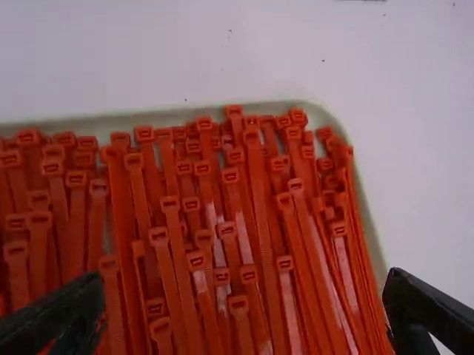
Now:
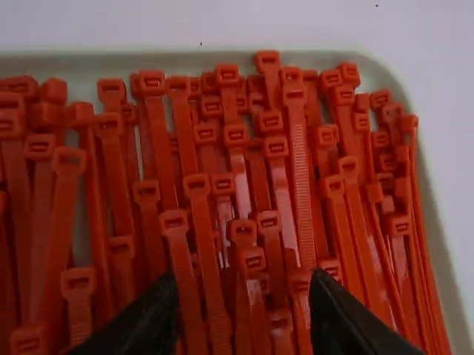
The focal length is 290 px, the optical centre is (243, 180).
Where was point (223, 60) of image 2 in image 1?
[201, 113]
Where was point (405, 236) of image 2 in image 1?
[344, 236]
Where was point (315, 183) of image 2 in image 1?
[271, 199]
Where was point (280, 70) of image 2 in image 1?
[242, 118]
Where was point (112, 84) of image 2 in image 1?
[120, 135]
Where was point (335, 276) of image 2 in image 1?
[289, 268]
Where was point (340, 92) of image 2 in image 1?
[289, 131]
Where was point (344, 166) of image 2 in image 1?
[292, 186]
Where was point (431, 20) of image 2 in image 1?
[369, 69]
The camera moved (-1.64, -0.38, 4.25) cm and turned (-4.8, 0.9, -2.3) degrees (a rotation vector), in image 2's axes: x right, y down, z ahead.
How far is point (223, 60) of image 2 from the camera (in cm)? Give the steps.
Same point in image 1: (201, 113)
Lens distortion: small
Without the rotation = (201, 113) rotated by (4.8, -0.9, 2.3) degrees = (199, 85)
Shift in y = 85 − 60 = 25 px
Pixels from centre = 85 − 180 = -95 px
Depth = (focal length × move down − pixels from centre × move ahead) ÷ shift = (290 × (-0.38) − (-95) × 4.25) ÷ 25 = (-110.2 − (-403.75)) ÷ 25 = 293.55 ÷ 25 = 11.7 cm
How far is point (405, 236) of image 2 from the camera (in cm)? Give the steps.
Same point in image 1: (344, 236)
Lens distortion: small
Without the rotation = (344, 236) rotated by (4.8, -0.9, 2.3) degrees = (336, 215)
Shift in x = 336 − 405 = -69 px
Pixels from centre = 336 − 243 = 93 px
Depth = (focal length × move right − pixels from centre × move ahead) ÷ shift = (290 × (-1.64) − 93 × 4.25) ÷ (-69) = (-475.6 − 395.25) ÷ (-69) = -870.85 ÷ (-69) = 12.6 cm
